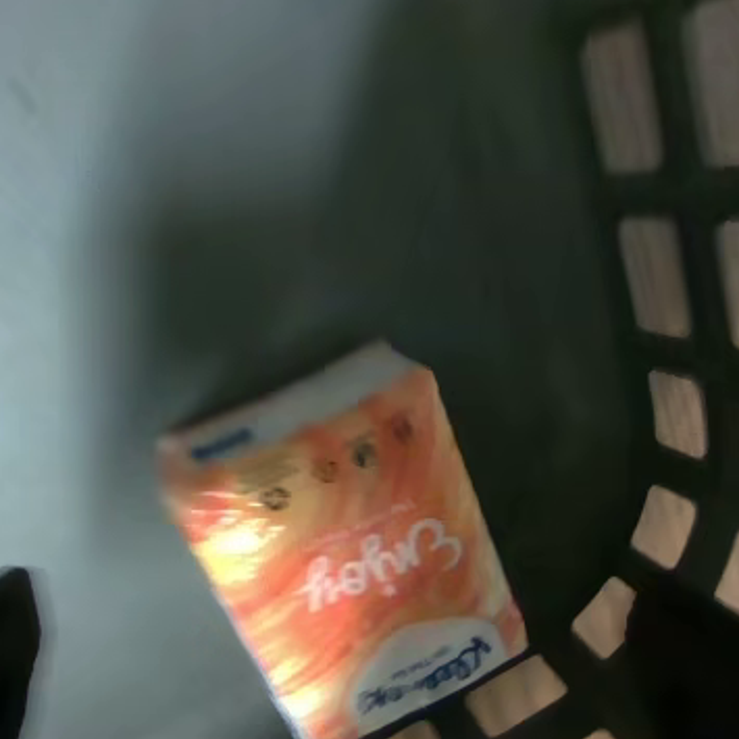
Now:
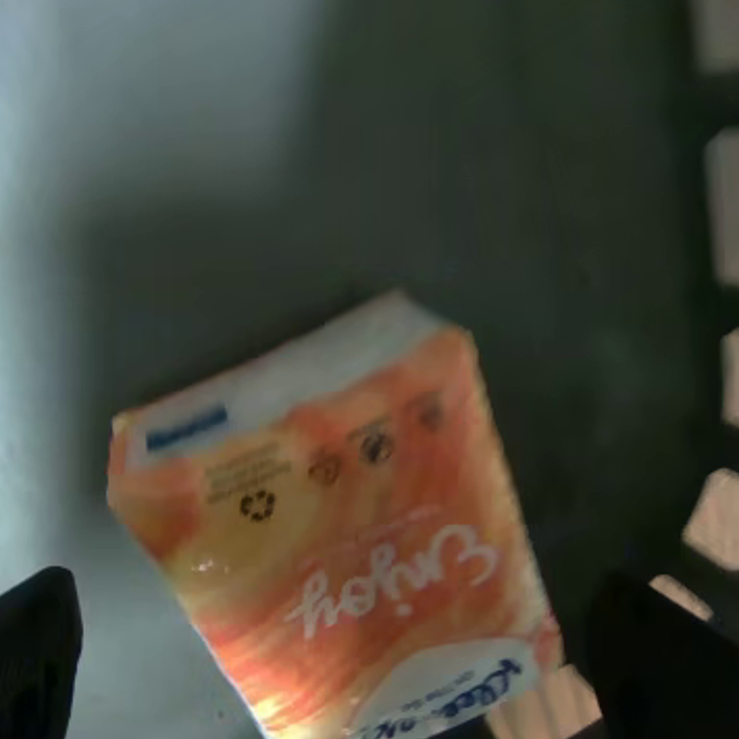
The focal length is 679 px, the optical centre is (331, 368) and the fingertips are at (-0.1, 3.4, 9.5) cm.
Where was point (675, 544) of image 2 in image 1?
[625, 550]
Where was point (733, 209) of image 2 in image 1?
[639, 275]
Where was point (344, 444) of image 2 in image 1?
[339, 452]
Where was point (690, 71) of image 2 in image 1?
[598, 171]
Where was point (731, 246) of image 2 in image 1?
[643, 306]
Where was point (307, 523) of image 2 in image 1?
[313, 515]
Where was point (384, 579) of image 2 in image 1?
[373, 564]
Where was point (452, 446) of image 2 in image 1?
[422, 455]
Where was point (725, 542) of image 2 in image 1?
[660, 545]
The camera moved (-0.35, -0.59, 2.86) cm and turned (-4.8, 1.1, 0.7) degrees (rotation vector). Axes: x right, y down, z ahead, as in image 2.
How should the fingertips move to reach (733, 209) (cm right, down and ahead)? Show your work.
In image 1: (639, 275)
Lens distortion: small
Without the rotation = (639, 275) rotated by (4.8, -1.1, -0.7) degrees = (626, 214)
Parallax in x = 626 - 733 = -107 px
Pixels from centre = 626 - 331 = 295 px
Depth = (focal length · move right - pixels from centre · move ahead) / parallax = (679 · (-0.35) - 295 · 2.86) / (-107) = (-237.65 - 843.7) / (-107) = -1081.35 / (-107) = 10.1 cm
Right of the camera = (x - centre x) · depth / focal length = (733 - 331) · 10.1 / 679 = 6.0 cm
Down from the camera = (y - centre y) · depth / focal length = (209 - 368) · 10.1 / 679 = -2.4 cm
Offset = (right, down, depth) - fingertips = (6.0, -2.4, 10.1) - (-0.1, 3.4, 9.5) = (6.1, -5.8, 0.6) cm
Between the fingers? no
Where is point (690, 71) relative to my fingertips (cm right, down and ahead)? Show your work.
In image 1: (598, 171)
Lens distortion: small
Without the rotation = (598, 171) rotated by (4.8, -1.1, -0.7) degrees = (588, 106)
Parallax in x = 588 - 690 = -102 px
Pixels from centre = 588 - 331 = 257 px
Depth = (focal length · move right - pixels from centre · move ahead) / parallax = (679 · (-0.35) - 257 · 2.86) / (-102) = (-237.65 - 735.02) / (-102) = -972.67 / (-102) = 9.5 cm
Right of the camera = (x - centre x) · depth / focal length = (690 - 331) · 9.5 / 679 = 5.0 cm
Down from the camera = (y - centre y) · depth / focal length = (71 - 368) · 9.5 / 679 = -4.2 cm
Offset = (right, down, depth) - fingertips = (5.0, -4.2, 9.5) - (-0.1, 3.4, 9.5) = (5.1, -7.6, 0.0) cm
Between the fingers? no
